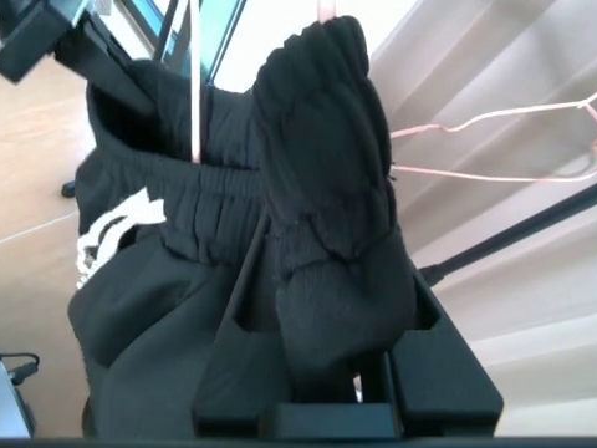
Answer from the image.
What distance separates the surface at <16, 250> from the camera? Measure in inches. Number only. 42.3
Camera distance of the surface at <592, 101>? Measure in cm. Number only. 63.4
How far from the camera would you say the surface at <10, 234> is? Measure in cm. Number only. 108.5
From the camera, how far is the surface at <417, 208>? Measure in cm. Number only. 89.2
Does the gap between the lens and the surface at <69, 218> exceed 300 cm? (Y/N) N
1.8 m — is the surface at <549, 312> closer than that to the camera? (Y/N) Y
